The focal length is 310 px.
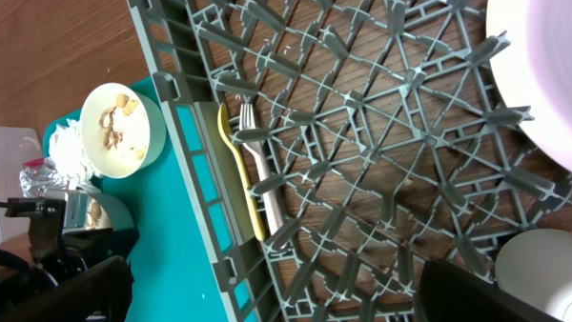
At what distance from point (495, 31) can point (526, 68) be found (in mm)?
38

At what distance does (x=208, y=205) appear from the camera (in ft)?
0.976

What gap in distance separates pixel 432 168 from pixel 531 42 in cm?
12.5

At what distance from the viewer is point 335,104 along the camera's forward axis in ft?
1.075

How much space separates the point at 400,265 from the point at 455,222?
0.072m

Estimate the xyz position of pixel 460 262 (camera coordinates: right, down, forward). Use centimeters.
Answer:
(16.7, 9.7, 30.0)

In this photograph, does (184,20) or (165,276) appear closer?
(184,20)

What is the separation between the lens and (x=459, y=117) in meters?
0.290

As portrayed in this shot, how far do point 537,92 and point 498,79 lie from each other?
0.093 feet

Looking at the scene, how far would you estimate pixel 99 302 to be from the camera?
3.05 inches

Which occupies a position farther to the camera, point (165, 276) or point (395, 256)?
point (165, 276)

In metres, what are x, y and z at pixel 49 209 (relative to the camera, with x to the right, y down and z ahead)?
(-0.246, 0.050, 0.310)

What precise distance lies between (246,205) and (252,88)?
130 mm

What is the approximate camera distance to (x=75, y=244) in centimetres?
32.1

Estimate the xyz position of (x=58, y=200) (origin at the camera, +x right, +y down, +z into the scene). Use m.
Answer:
(-0.236, 0.041, 0.310)

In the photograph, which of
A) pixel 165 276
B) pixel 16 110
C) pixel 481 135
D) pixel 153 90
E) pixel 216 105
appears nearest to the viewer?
pixel 481 135

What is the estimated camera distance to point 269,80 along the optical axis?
35.5 centimetres

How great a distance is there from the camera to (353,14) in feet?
1.000

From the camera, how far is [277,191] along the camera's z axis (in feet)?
1.136

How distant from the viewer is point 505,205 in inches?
11.20

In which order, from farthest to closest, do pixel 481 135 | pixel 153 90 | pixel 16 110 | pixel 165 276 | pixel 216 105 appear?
pixel 16 110
pixel 165 276
pixel 153 90
pixel 216 105
pixel 481 135

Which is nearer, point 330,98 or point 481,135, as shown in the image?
point 481,135

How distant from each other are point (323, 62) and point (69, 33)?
1.306 feet
